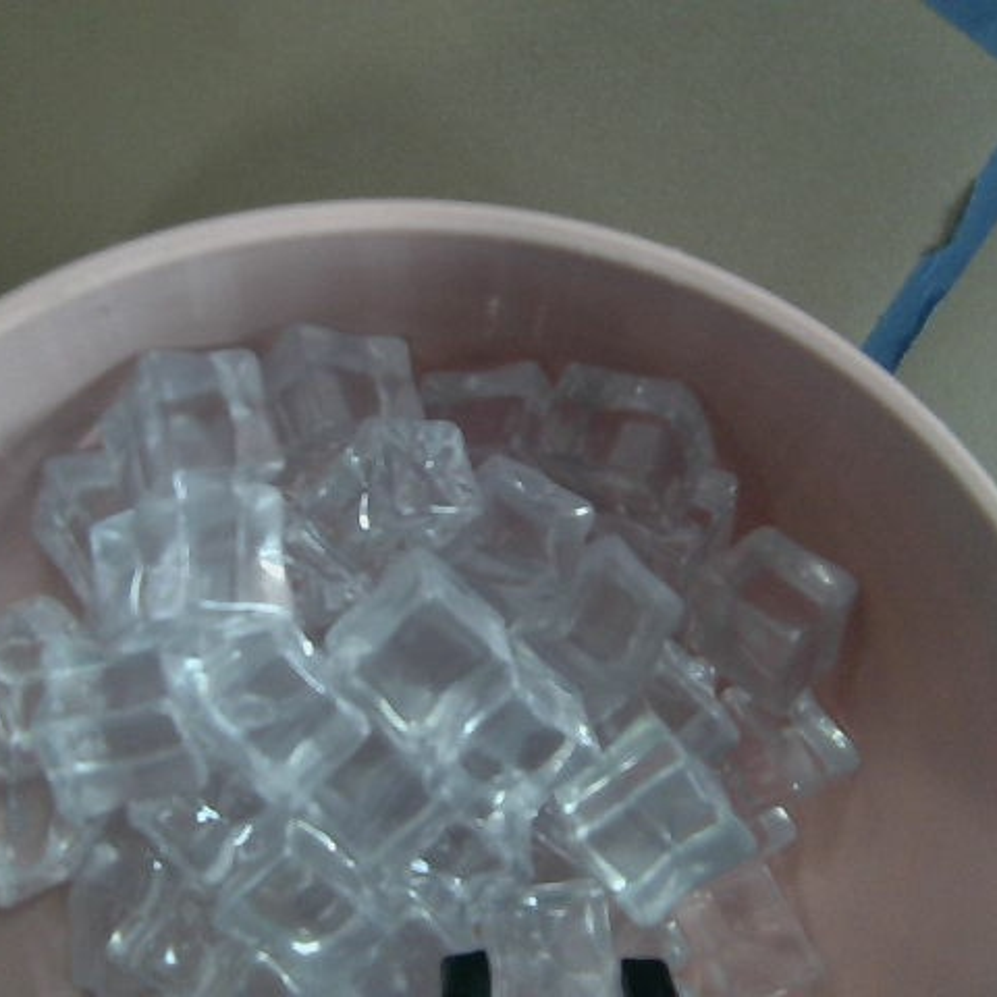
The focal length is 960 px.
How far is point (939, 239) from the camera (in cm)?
21.4
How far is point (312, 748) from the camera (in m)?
0.16
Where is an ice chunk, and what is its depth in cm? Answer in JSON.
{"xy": [497, 403], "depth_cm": 17.1}
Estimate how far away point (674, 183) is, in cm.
20.8
